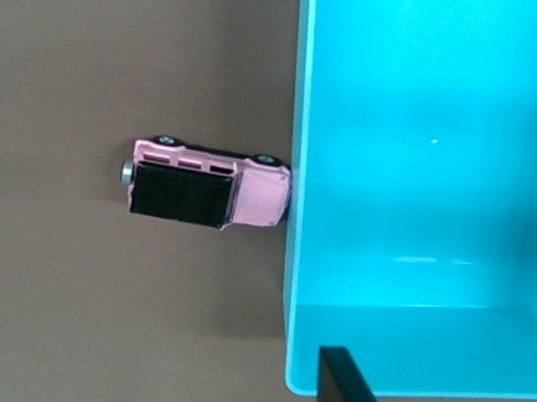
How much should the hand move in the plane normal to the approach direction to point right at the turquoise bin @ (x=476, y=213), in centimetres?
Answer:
24.8 cm to the right, then 2.9 cm down
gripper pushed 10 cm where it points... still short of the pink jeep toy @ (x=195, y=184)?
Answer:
yes
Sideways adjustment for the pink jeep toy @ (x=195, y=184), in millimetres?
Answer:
14 mm to the right
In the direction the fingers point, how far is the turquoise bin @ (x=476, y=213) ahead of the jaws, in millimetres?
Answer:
about 302 mm
